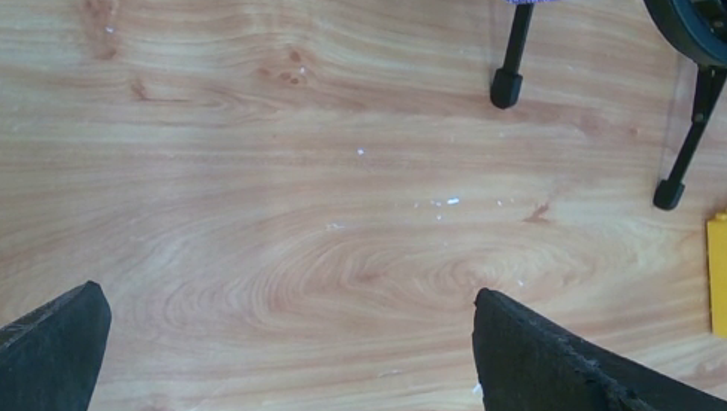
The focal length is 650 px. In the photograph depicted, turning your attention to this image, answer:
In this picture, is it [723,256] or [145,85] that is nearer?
[145,85]

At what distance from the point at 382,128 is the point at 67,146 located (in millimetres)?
158

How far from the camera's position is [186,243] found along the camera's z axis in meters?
0.278

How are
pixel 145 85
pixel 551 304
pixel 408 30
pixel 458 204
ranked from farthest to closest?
pixel 551 304 → pixel 458 204 → pixel 408 30 → pixel 145 85

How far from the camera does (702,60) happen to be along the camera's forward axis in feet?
0.671

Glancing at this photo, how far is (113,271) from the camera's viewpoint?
25.9cm

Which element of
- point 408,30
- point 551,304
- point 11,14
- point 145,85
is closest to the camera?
point 11,14

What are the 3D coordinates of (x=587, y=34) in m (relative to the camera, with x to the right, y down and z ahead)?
(0.143, -0.110, 0.438)

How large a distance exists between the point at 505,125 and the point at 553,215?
0.071 meters

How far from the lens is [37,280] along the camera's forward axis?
0.790 feet

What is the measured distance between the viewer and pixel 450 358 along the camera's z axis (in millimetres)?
379

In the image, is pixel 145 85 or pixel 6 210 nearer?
pixel 6 210

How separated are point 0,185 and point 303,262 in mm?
141

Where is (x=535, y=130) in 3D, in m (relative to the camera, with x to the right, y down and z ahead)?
(0.104, -0.046, 0.412)

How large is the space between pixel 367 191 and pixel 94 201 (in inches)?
5.47

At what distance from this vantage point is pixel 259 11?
29.4cm

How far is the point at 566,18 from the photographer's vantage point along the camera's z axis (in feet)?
1.392

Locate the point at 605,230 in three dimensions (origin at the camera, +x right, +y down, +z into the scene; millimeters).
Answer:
(164, 17, 461)

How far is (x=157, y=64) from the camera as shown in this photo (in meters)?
0.266

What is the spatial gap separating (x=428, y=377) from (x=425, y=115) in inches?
5.78

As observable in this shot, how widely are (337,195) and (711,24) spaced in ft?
0.574

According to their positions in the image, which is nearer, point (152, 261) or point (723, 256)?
point (152, 261)

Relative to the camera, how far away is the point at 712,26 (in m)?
0.203
